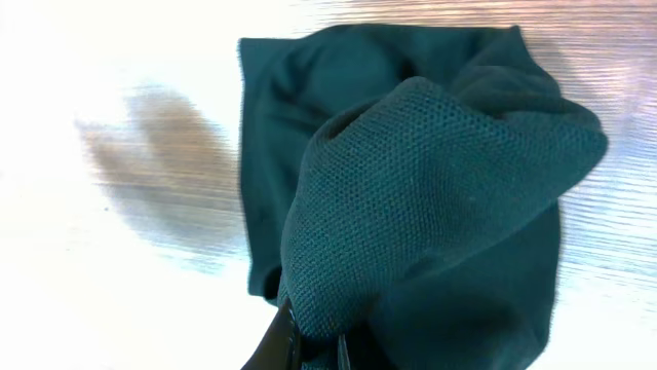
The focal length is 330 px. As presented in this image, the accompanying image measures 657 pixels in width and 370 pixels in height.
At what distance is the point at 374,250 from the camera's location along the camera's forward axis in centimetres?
7.9

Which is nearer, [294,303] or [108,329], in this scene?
[294,303]

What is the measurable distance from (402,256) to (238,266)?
0.236 meters

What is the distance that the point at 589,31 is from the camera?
0.194m

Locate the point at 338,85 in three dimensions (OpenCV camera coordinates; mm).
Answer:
(9, -68, 229)

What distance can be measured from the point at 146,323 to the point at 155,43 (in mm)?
268

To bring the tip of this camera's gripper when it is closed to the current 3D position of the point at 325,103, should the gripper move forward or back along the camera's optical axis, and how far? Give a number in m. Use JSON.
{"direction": "forward", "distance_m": 0.140}

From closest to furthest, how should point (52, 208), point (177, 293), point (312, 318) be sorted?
point (312, 318)
point (177, 293)
point (52, 208)

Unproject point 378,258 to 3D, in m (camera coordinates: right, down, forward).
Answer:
(0.013, 0.018, 0.079)

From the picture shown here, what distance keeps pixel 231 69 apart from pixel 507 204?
0.765 ft

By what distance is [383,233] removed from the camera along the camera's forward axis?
0.078 meters

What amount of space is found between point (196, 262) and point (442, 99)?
0.284 meters

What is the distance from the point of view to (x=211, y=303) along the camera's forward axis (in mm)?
307

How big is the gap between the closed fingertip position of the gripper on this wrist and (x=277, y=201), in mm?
168

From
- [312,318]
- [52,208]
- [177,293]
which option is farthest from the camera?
[52,208]

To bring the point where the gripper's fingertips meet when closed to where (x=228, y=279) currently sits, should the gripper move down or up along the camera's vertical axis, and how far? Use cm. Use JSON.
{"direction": "down", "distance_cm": 5.0}

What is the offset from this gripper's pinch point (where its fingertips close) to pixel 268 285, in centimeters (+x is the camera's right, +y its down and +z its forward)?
(-4.8, 5.0, 18.6)

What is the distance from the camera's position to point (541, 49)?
0.663 feet

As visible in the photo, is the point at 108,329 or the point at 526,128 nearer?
the point at 526,128

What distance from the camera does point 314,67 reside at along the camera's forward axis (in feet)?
0.765

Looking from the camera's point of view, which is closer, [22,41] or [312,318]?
[312,318]

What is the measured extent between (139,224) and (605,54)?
0.382 metres

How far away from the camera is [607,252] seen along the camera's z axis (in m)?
0.209

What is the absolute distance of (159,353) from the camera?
337 mm

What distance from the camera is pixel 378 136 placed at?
7.9 cm

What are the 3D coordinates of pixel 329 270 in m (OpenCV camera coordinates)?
(0.001, 0.020, 0.077)

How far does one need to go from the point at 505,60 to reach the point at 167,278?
0.329 m
